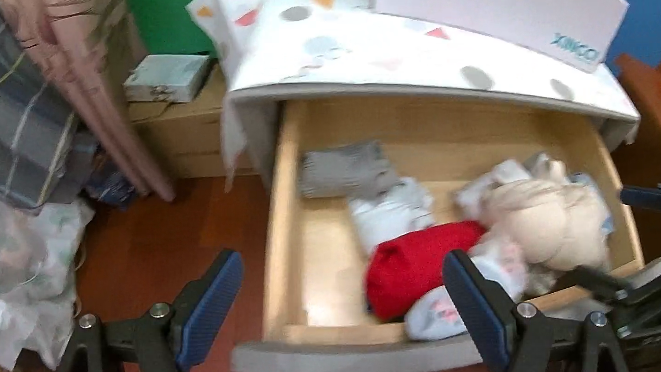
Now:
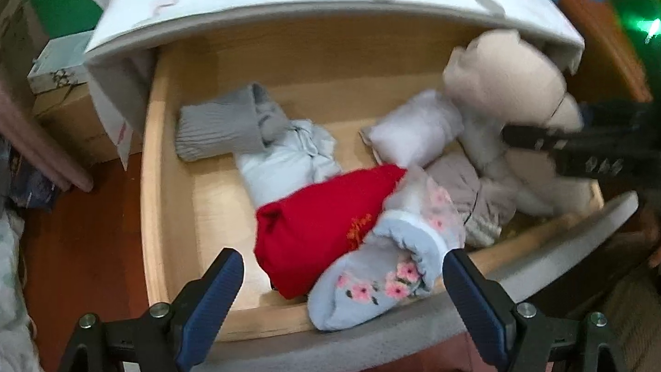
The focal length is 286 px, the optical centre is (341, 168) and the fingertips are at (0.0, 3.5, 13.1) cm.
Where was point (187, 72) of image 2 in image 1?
[312, 120]
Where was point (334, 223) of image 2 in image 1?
[433, 262]
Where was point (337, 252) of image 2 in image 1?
[431, 284]
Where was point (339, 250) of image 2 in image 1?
[433, 283]
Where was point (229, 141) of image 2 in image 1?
[349, 188]
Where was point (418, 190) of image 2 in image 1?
[497, 242]
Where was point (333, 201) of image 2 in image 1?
[433, 245]
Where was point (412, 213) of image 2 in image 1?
[491, 260]
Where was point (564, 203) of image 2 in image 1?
[610, 263]
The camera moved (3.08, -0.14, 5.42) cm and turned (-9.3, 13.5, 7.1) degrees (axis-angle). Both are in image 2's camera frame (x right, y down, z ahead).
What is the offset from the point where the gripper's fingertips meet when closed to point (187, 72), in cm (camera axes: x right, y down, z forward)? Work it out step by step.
Match in image 1: (312, 120)
Lens distortion: too large to triangulate
Depth ≈ 25.9 cm
Right of the camera ≈ -16.3 cm
Down from the camera ≈ -10.2 cm
Offset = (right, down, depth) − fingertips = (-16.3, -10.2, 25.9) − (0.0, 3.5, 13.1) = (-16.3, -13.7, 12.8) cm
Between the fingers? no
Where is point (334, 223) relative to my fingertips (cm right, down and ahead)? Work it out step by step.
Match in image 1: (433, 262)
Lens distortion: too large to triangulate
Depth ≈ 16.6 cm
Right of the camera = (x − centre x) × depth / focal length = (334 − 341) × 16.6 / 286 = -0.4 cm
Down from the camera = (y − centre y) × depth / focal length = (223 − 168) × 16.6 / 286 = 3.2 cm
Offset = (right, down, depth) − fingertips = (-0.4, 3.2, 16.6) − (0.0, 3.5, 13.1) = (-0.4, -0.3, 3.5) cm
Between the fingers? no
